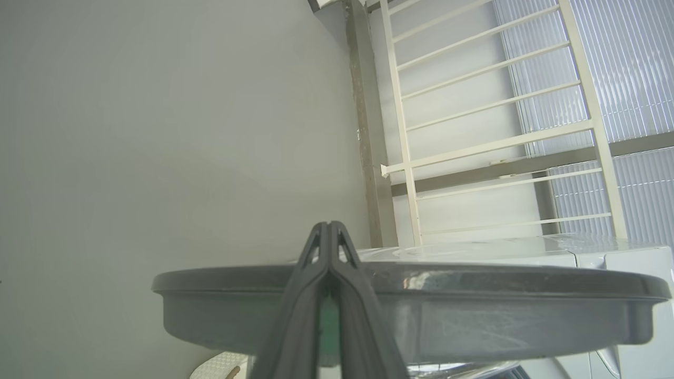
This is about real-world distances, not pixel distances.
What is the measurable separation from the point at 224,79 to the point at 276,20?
1.225ft

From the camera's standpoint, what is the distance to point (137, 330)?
43.3cm

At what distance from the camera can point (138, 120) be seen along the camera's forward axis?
1.594ft

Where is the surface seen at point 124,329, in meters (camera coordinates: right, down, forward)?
(-0.360, 0.246, 0.418)

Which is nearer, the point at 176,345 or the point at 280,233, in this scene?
the point at 176,345

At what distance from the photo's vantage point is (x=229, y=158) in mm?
640

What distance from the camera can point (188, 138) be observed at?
0.56m

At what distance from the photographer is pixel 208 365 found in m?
0.49

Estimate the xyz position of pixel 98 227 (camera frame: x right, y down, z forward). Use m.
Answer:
(-0.398, 0.073, 0.414)

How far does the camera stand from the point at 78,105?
41.2 cm

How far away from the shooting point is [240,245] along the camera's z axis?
630 millimetres

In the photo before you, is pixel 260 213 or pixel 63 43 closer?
pixel 63 43

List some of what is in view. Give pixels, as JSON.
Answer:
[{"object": "door", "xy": [474, 316]}]

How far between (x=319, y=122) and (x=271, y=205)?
1.391ft

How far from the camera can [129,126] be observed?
469mm

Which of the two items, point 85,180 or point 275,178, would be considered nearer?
point 85,180

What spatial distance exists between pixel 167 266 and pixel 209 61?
492 millimetres

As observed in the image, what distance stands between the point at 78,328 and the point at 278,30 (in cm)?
92.8
